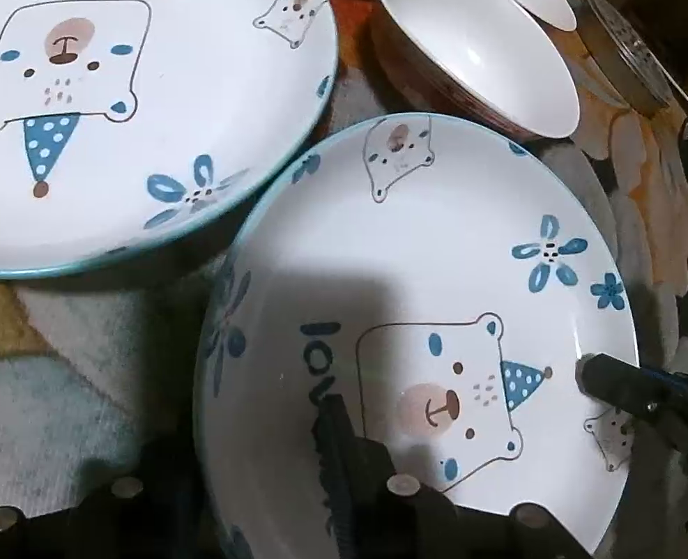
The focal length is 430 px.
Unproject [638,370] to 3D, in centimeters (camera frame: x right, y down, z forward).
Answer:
(12.8, 3.6, 14.9)

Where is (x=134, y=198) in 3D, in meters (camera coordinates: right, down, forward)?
(-0.063, -0.026, 0.118)

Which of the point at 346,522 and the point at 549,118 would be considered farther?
the point at 549,118

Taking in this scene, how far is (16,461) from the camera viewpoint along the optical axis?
3.63 inches

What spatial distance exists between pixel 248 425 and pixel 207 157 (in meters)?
0.09

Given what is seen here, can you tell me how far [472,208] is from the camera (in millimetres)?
168

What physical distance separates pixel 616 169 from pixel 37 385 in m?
0.37

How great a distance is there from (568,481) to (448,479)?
0.07 m

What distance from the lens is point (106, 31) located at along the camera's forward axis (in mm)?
129

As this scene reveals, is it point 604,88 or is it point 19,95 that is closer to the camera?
point 19,95

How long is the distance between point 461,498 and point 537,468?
0.04m

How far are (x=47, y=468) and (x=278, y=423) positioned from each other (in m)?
0.07

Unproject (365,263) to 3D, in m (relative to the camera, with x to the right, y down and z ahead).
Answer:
(0.007, -0.006, 0.146)

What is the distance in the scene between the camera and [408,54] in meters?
0.14

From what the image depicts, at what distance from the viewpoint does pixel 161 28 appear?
13.8 centimetres

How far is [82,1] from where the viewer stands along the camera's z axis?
12.7 cm

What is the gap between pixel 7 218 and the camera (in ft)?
0.32

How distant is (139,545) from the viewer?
59 millimetres

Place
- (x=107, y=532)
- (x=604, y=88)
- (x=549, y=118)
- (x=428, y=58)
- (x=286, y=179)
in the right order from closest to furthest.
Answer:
(x=107, y=532)
(x=286, y=179)
(x=428, y=58)
(x=549, y=118)
(x=604, y=88)

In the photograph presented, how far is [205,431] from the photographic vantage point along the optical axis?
0.287ft

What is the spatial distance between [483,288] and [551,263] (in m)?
0.04

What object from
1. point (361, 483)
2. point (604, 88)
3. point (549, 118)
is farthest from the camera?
point (604, 88)

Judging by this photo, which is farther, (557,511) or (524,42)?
(524,42)
